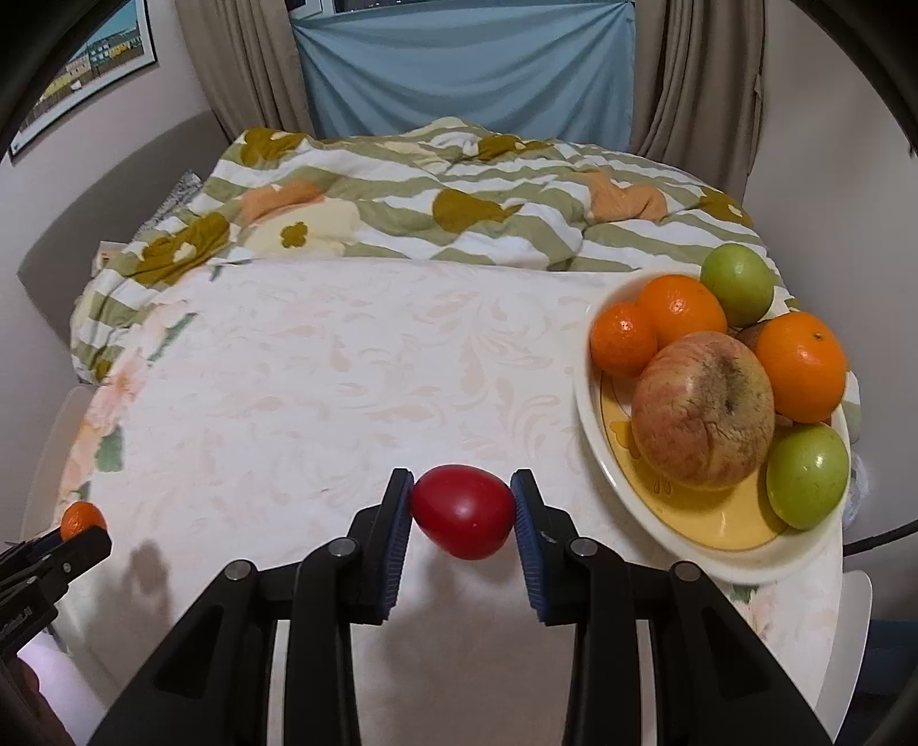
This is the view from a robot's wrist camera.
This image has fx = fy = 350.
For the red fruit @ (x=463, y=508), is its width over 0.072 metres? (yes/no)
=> No.
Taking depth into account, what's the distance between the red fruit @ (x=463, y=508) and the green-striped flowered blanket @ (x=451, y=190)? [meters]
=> 0.673
